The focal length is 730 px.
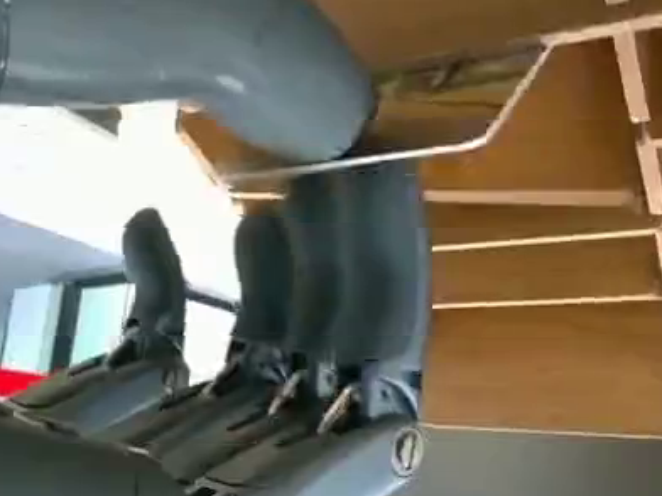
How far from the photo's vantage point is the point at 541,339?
0.235m

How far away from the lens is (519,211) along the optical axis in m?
0.174

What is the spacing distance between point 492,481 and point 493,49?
0.238m

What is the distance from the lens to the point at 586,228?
0.162 meters

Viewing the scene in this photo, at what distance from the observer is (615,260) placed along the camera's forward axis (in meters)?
0.182

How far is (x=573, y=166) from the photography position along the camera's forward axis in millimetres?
155

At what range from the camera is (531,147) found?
160 mm

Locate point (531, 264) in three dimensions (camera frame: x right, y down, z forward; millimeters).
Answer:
(54, 4, 194)

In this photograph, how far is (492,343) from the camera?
243 mm

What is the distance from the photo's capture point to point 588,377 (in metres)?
0.223

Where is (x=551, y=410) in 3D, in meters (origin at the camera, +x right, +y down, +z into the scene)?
(0.069, 0.051, 0.225)

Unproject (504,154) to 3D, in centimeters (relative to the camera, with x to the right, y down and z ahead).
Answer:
(3.9, -2.1, 16.2)

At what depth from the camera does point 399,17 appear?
14.8 centimetres
